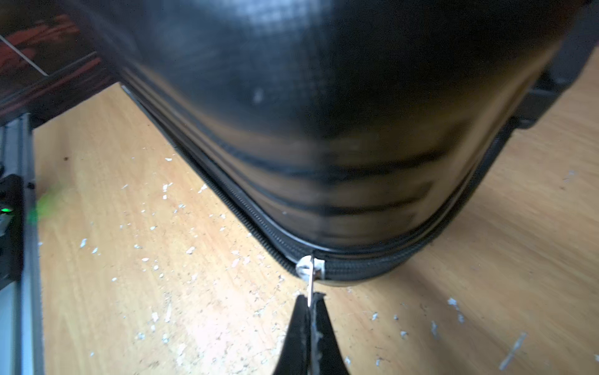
<question>Compared with the point at (x=516, y=317), is the point at (x=77, y=207) closer to the camera?
a. No
b. Yes</question>
<answer>a</answer>
<question>Work out how much farther the point at (x=86, y=200) lies from the camera than the point at (x=420, y=345) does.
a. 46.5cm
b. 25.3cm
c. 85.6cm
d. 13.7cm</question>
<answer>d</answer>
<question>What's the depth of the point at (x=146, y=333) in this frame?
a. 19.6cm
b. 10.0cm
c. 14.0cm</question>
<answer>a</answer>
<question>Measure the point at (x=420, y=345) to the point at (x=516, y=317), straight line.
a. 7.5cm
b. 4.7cm
c. 11.9cm</question>
<answer>a</answer>
